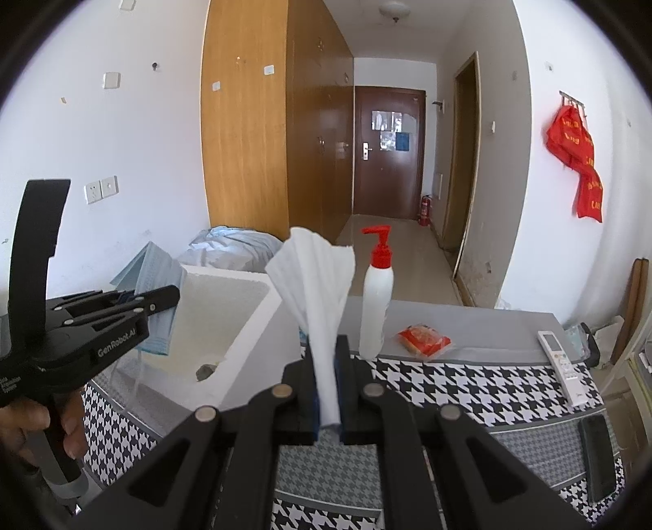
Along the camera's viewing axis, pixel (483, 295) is 138 centimeters out.
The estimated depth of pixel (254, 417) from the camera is 6 centimeters.
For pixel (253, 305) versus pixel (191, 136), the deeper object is pixel (191, 136).
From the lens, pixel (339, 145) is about 240 centimeters away.
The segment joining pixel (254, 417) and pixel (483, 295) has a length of 167 centimeters.
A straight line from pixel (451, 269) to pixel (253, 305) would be 231 centimeters long.
